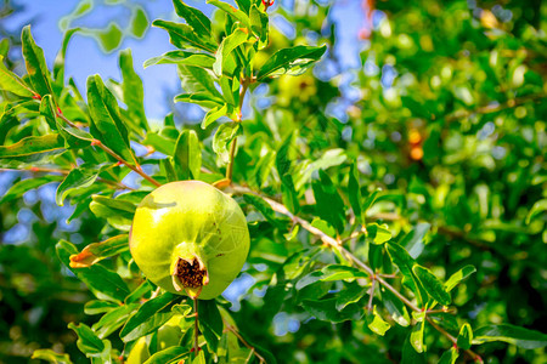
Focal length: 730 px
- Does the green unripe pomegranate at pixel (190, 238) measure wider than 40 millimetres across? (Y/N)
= Y.
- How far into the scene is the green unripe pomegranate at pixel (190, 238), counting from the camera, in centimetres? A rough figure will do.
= 41
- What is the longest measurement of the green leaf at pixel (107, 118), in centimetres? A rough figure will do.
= 6
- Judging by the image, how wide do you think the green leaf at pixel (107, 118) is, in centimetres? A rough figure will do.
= 2
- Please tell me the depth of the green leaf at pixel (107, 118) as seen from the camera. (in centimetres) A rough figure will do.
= 46
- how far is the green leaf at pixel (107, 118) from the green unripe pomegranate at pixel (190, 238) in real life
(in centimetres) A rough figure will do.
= 11
